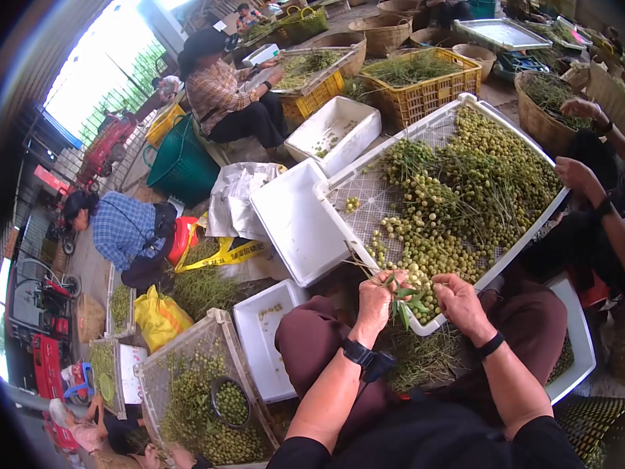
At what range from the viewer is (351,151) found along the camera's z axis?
117.0 cm

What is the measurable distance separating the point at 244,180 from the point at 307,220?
353mm

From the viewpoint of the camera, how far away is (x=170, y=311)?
103.6 cm

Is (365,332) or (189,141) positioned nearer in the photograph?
(365,332)

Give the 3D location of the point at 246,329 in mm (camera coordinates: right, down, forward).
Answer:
(-292, 403, 949)

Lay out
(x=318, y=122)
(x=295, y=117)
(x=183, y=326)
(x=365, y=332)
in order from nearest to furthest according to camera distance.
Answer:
(x=365, y=332) < (x=183, y=326) < (x=318, y=122) < (x=295, y=117)

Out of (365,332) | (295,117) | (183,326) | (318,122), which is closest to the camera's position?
(365,332)

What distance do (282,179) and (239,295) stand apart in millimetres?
593

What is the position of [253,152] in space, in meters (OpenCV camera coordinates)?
(-0.439, -0.595, 1.634)

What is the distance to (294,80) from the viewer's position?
1.285 m

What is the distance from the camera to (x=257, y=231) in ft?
3.699

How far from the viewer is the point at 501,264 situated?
0.506m

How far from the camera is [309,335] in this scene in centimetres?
43.9

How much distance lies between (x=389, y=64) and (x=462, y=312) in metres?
1.266

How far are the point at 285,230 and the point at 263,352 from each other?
1.867 ft

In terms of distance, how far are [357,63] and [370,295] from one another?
1.817m

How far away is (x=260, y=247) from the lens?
120.3cm

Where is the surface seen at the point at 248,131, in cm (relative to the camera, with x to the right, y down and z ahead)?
(-40.5, -63.5, 135.3)

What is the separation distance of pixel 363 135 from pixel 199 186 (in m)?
1.185

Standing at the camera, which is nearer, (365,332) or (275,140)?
(365,332)

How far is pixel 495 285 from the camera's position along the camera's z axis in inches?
27.08

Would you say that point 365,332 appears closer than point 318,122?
Yes

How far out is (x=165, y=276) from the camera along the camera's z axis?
3.921ft
